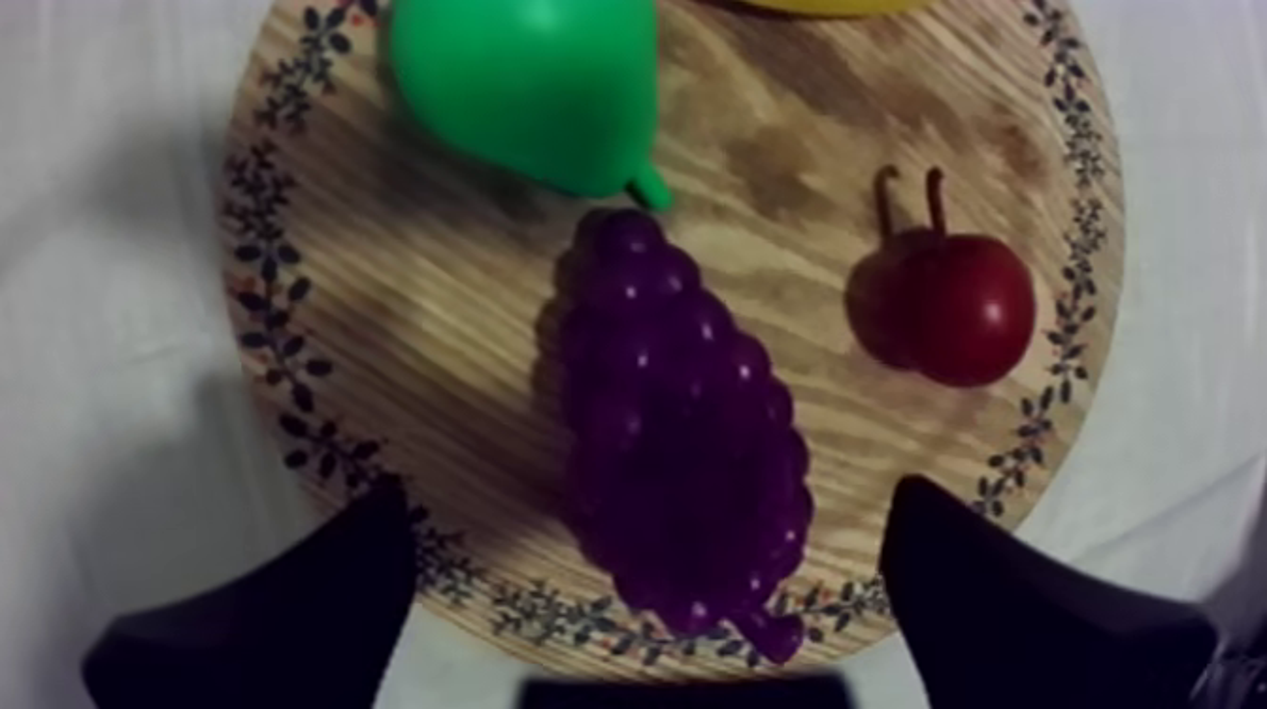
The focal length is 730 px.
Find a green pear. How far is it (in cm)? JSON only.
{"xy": [536, 87], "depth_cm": 16.1}
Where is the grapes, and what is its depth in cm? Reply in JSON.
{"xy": [679, 444], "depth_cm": 18.4}
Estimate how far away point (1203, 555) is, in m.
0.310
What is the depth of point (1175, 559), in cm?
30.3
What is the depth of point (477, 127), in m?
0.168
